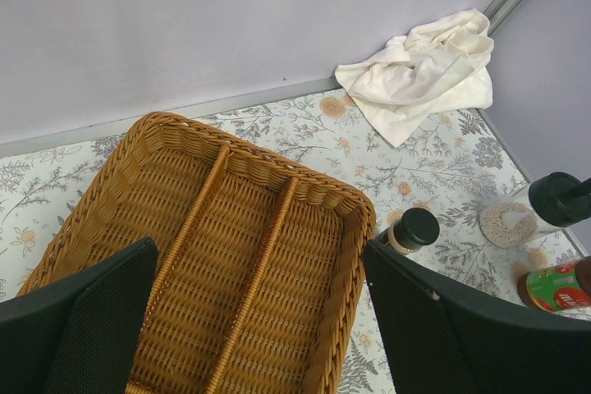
need to line the fingers up with the sauce bottle at [572, 285], which way, left or right?
[1] right [2] left
[1]
9 inches forward along the gripper axis — would that still leave it short of the sauce bottle at [572, 285]?
[1] No [2] Yes
[1]
Where along the depth axis is the wicker tray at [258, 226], counting from the camera?
[1] 16.9 inches [2] 8.9 inches
[1]
